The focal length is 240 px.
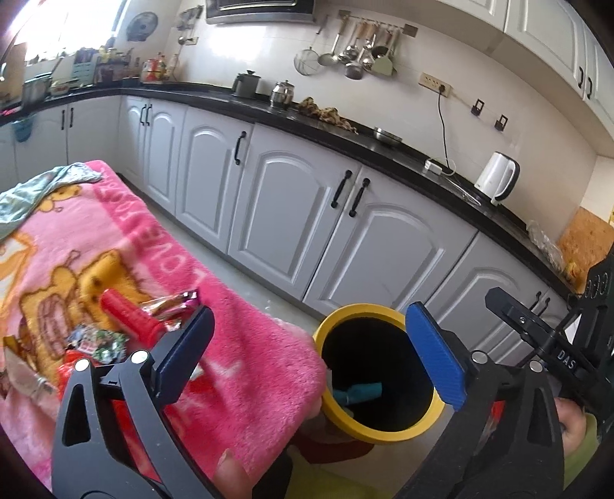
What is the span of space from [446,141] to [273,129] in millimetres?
825

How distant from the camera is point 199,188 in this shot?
96.1 cm

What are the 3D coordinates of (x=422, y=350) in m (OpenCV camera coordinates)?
(0.050, 0.046, 0.086)

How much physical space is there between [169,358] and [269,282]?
983 millimetres

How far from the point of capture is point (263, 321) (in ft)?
0.932

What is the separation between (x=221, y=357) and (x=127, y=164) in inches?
63.61

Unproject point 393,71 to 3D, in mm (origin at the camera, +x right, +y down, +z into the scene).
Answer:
(427, -854, 886)

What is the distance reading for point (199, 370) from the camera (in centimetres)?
18.8

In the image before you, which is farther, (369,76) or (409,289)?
(369,76)

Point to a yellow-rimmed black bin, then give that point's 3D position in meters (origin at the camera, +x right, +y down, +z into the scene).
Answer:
(384, 436), at (0.106, 0.264, 0.231)

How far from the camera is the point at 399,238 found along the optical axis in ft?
2.210

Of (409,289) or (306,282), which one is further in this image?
(306,282)

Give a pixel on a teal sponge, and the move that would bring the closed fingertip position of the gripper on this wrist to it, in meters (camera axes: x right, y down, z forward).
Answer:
[359, 391], offset (0.119, 0.302, 0.324)

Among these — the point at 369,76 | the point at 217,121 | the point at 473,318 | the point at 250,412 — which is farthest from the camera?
the point at 369,76

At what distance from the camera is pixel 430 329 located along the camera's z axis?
0.273 ft

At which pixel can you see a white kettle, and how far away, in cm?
(497, 176), 72.7 cm

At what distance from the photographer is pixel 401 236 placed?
26.29 inches

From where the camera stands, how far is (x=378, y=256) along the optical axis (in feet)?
2.384

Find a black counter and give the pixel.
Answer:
(345,134)

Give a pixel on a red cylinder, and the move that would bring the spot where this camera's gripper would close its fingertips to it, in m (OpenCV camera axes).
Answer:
[131, 318], offset (-0.185, 0.044, 0.059)

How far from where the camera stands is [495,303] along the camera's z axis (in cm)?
13.7

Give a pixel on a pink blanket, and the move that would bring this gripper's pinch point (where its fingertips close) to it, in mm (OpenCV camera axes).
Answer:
(115, 245), offset (-294, -32, 145)

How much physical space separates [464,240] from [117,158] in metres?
2.036
